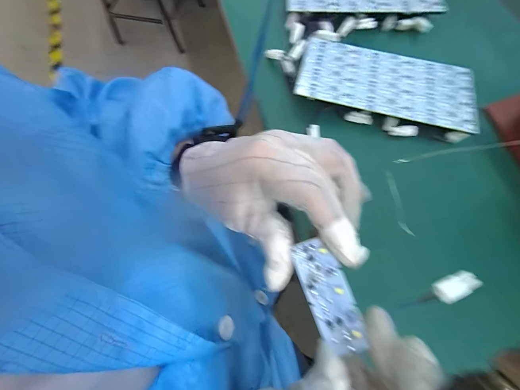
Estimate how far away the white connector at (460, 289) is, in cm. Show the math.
Opposite edges: (436, 296), (476, 276)
True size ~ 2.8 cm
Size in the image = sqrt((476 - 436)**2 + (296 - 276)**2) = 45 px
Focal length ~ 250 px
Depth = focal length * true size / size in the image = 250 * 2.8 / 45 = 15.6 cm
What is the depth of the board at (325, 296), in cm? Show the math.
Opposite edges: (308, 239), (351, 353)
True size ~ 7.0 cm
Size in the image = sqrt((351 - 308)**2 + (353 - 239)**2) = 122 px
Depth = focal length * true size / size in the image = 250 * 7.0 / 122 = 14.3 cm
